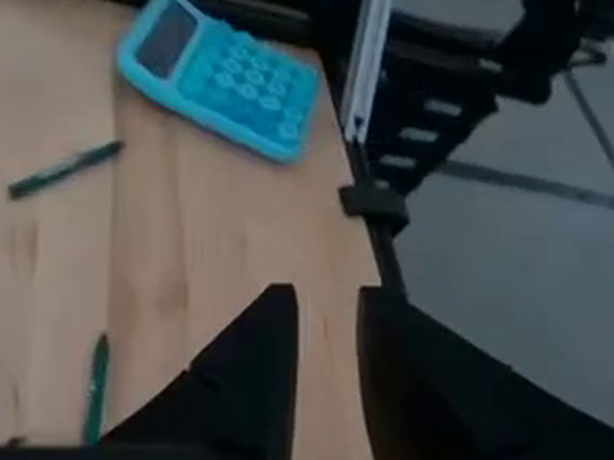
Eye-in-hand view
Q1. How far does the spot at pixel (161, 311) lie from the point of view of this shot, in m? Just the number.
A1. 0.411

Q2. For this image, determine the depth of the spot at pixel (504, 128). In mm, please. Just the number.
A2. 2414

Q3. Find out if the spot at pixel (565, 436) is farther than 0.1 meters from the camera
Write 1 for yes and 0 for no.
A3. 0

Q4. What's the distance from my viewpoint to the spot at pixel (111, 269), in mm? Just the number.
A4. 411

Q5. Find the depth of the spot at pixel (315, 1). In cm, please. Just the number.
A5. 64.8

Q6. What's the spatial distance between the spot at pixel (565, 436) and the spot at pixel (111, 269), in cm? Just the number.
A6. 37.7

